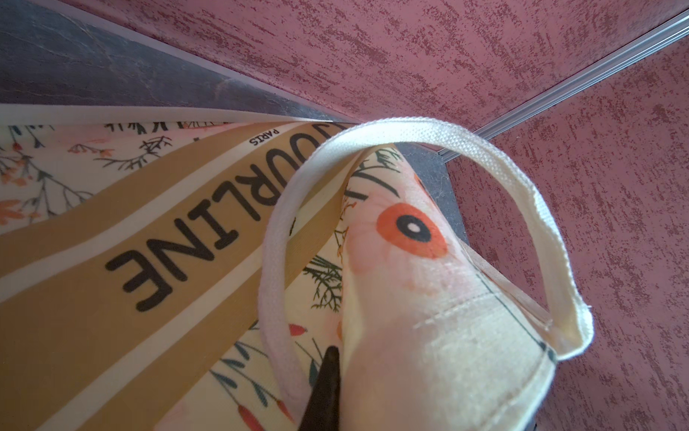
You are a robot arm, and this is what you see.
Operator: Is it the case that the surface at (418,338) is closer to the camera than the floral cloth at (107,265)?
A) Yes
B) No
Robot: A
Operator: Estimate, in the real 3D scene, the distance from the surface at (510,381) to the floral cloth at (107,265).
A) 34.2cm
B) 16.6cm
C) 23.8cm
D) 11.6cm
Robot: B
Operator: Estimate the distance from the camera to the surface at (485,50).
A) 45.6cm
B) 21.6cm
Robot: A
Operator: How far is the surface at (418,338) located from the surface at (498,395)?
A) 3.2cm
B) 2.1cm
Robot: B
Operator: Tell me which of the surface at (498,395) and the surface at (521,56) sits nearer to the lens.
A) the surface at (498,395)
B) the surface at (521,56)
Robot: A
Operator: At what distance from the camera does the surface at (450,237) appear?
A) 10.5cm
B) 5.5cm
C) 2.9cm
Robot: A
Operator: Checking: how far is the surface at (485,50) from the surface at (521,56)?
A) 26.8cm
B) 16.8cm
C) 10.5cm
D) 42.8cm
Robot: C
